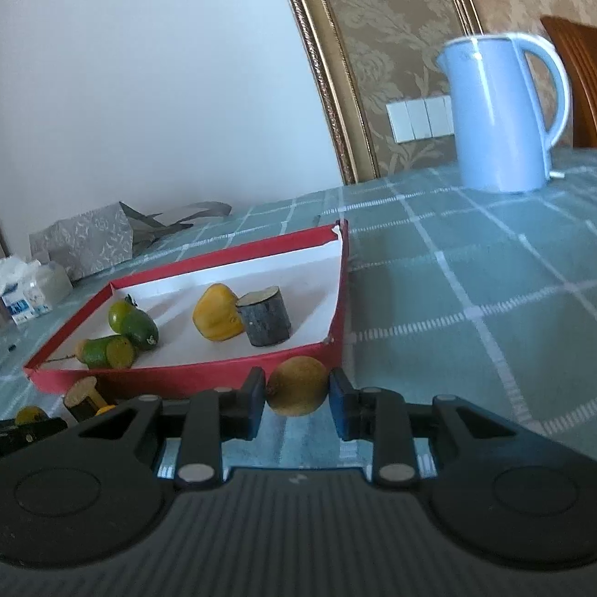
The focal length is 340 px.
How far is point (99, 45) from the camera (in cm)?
65.6
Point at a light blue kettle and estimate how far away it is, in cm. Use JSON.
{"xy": [504, 142], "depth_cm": 37.9}
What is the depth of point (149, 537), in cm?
3.8
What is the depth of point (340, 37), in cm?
57.6
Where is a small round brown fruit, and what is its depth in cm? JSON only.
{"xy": [297, 384], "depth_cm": 12.3}
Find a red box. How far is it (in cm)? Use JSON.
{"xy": [190, 365], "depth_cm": 19.6}
